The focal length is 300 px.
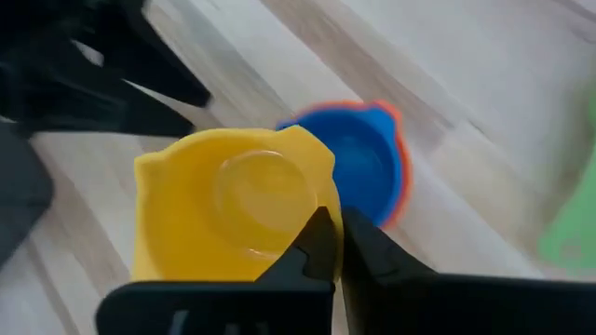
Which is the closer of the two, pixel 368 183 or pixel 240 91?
pixel 368 183

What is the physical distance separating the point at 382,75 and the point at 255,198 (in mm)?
142

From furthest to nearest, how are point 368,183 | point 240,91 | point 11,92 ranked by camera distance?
1. point 240,91
2. point 368,183
3. point 11,92

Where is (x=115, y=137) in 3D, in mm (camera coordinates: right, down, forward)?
(-181, -31, 294)

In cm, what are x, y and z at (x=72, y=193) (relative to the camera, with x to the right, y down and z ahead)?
(-23.4, 2.5, 30.8)

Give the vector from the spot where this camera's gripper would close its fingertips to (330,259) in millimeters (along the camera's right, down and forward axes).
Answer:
(-3, 2, -41)

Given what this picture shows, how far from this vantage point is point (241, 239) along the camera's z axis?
13.2 centimetres

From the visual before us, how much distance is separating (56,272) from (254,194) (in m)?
0.306

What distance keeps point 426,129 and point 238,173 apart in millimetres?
139

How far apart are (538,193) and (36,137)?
46.4 cm

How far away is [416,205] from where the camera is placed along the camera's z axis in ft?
0.666

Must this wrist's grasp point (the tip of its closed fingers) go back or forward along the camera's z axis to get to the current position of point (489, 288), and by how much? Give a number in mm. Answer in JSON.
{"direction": "back", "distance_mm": 75}

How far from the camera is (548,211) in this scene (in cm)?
17.9

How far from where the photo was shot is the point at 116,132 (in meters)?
0.141

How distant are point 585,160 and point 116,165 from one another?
364 millimetres

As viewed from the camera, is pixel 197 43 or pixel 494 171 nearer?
pixel 494 171

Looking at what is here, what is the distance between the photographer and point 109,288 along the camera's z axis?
28.3cm

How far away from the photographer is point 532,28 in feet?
0.622

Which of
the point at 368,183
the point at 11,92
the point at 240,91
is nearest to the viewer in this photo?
the point at 11,92

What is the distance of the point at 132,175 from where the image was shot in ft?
0.930

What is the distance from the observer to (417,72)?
20.9 centimetres

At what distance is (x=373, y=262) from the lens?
0.215 ft

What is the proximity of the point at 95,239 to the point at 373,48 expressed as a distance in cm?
30.9

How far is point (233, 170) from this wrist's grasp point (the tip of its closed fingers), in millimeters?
47

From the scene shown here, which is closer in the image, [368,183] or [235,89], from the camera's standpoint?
[368,183]

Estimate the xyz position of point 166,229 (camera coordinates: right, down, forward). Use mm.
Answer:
(-52, 24, 119)

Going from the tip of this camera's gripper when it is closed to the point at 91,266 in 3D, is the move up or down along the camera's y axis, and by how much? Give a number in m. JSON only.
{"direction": "down", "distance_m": 0.077}
